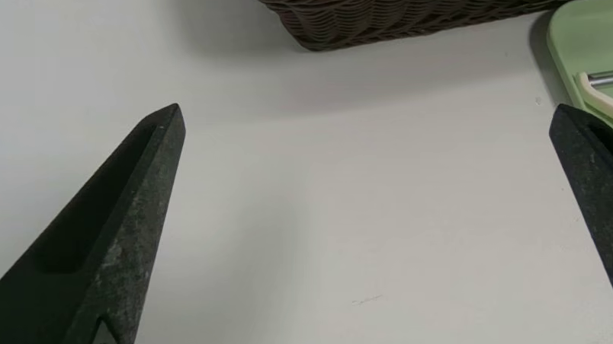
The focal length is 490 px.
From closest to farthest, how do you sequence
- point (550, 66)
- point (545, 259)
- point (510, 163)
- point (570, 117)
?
point (570, 117)
point (545, 259)
point (510, 163)
point (550, 66)

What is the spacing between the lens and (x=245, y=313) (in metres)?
0.274

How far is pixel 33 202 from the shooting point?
1.016 feet

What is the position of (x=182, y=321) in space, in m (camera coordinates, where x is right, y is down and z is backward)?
(-0.067, 0.080, -0.275)

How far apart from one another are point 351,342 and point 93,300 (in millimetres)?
211

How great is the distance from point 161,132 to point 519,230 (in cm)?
23.5

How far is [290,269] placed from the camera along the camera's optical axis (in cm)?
28.2

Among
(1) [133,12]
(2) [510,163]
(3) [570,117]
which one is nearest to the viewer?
(3) [570,117]

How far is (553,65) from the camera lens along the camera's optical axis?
12.66 inches

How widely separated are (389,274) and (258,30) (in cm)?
19.3

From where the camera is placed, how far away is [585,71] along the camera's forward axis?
0.313m

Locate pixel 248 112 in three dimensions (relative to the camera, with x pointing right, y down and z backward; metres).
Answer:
(-0.038, -0.040, -0.323)

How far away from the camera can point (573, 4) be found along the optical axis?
1.058 ft

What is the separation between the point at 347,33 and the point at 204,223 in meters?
0.149

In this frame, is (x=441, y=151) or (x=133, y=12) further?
(x=133, y=12)

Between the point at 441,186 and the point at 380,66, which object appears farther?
the point at 380,66

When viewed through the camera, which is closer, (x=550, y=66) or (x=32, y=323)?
(x=32, y=323)

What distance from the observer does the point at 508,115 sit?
1.013ft

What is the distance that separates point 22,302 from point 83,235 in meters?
0.014

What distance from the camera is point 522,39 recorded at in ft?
1.087

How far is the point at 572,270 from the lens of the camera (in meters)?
0.269

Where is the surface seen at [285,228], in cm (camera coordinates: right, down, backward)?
(-1.2, 3.3, -29.1)

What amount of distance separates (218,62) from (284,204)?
11.7cm
